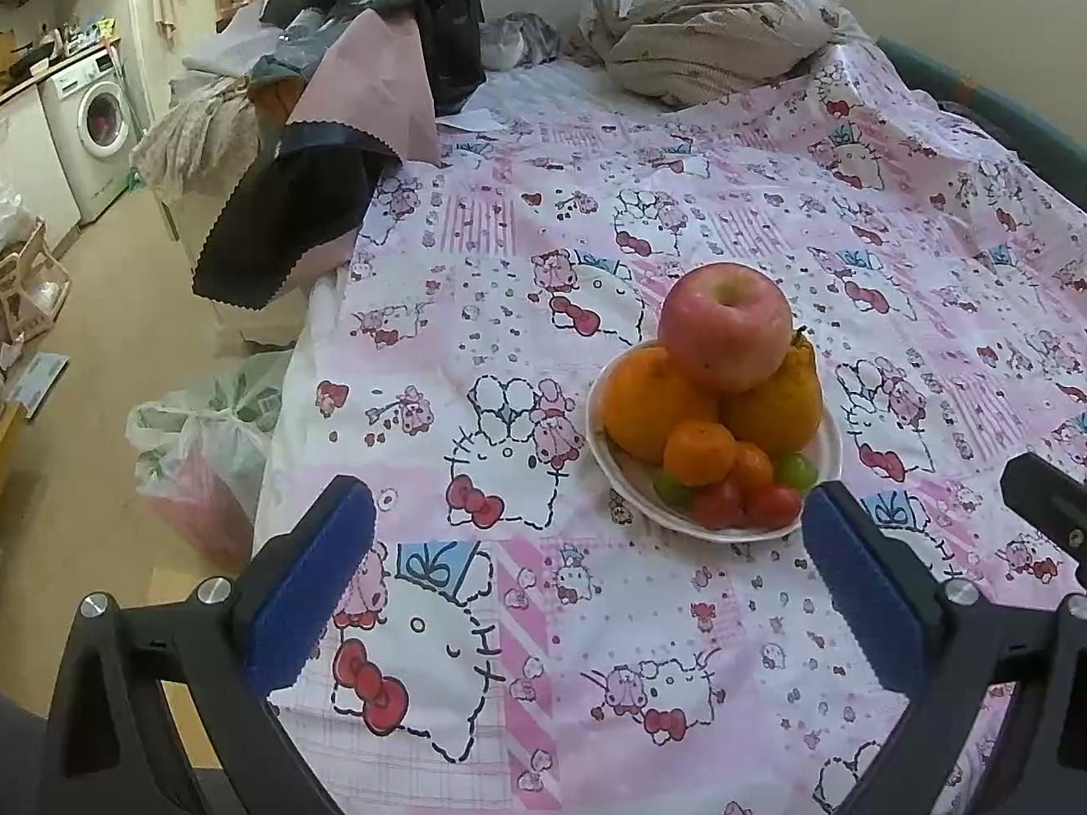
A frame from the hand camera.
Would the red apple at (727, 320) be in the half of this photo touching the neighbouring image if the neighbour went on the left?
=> No
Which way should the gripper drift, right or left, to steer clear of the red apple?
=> Left
